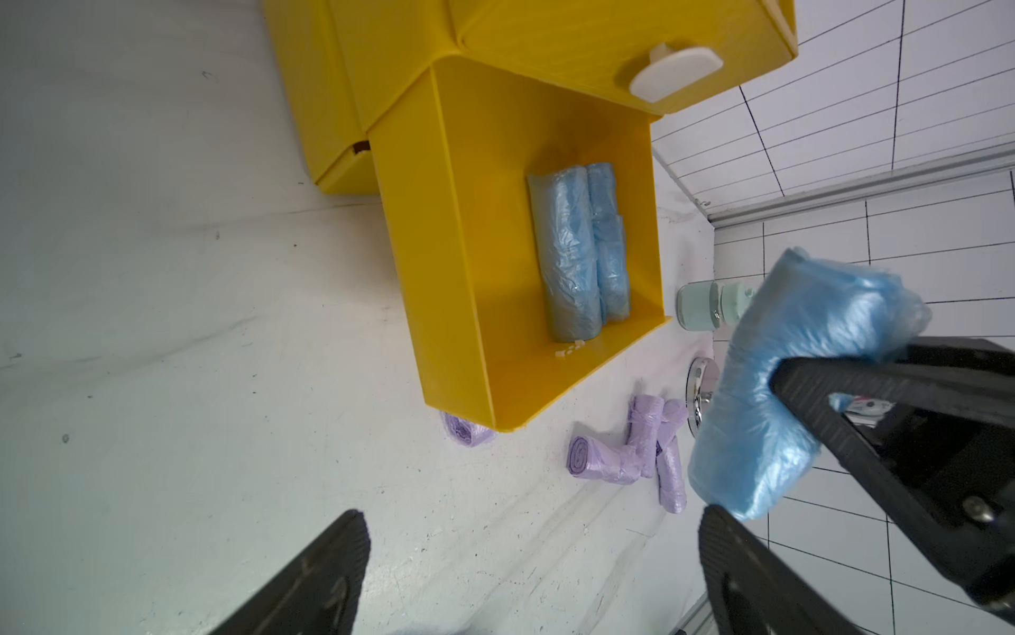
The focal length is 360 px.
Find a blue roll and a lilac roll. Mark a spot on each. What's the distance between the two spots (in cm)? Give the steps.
Blue roll: at (558, 192), depth: about 22.8 cm
Lilac roll: at (597, 461), depth: about 37.4 cm
Offset across the image: about 22.2 cm
Depth offset = 37.4 - 22.8 = 14.6 cm
Distance = sqrt(offset across the image^2 + depth offset^2) = sqrt(22.2^2 + 14.6^2) = 26.6 cm
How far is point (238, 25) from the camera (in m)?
0.195
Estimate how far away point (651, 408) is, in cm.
47.0
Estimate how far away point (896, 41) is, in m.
0.407
